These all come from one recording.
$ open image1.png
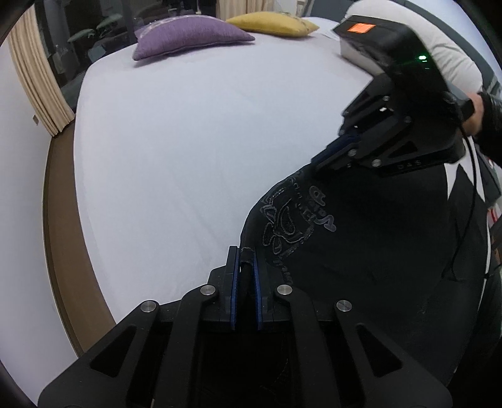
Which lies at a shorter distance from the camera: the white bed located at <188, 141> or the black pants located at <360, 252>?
the black pants
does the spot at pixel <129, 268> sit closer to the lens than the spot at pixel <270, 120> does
yes
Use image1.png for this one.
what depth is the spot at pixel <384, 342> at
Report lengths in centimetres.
4.3cm
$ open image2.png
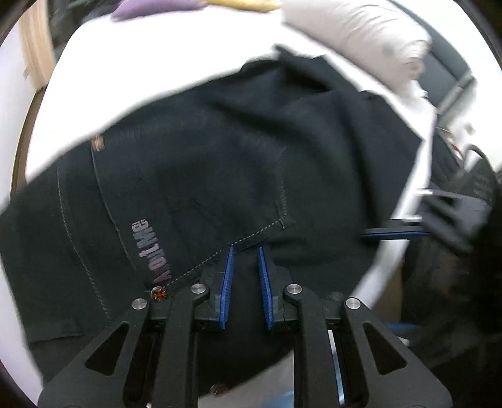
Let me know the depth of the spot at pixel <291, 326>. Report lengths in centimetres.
6.7cm
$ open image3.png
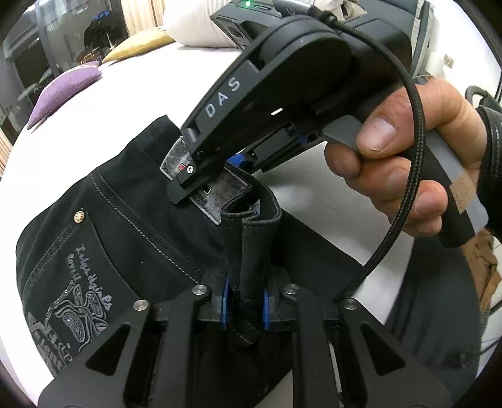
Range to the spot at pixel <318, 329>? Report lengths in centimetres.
5.6cm
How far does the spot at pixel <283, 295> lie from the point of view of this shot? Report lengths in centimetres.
8.0cm
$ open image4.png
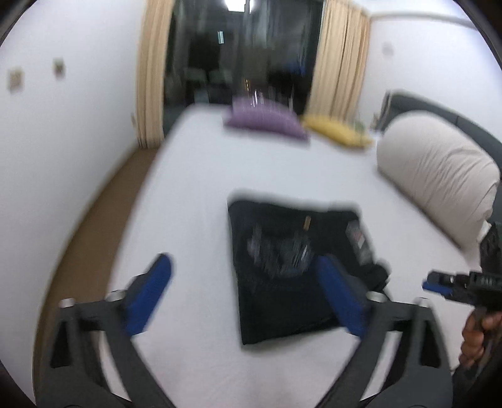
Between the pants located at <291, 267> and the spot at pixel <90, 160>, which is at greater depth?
the spot at pixel <90, 160>
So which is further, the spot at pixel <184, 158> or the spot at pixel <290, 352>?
the spot at pixel <184, 158>
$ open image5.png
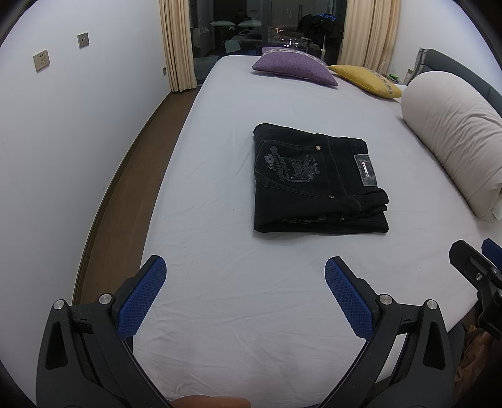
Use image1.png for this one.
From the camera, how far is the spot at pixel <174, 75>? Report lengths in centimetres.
31.7cm
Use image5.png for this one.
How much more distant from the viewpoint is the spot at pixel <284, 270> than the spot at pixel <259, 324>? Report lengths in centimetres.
4.7cm
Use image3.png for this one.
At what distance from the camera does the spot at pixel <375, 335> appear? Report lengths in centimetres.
5.1cm
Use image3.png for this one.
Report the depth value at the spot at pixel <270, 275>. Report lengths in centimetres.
9.6cm
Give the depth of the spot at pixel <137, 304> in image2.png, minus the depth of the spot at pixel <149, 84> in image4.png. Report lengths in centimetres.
-144.0cm
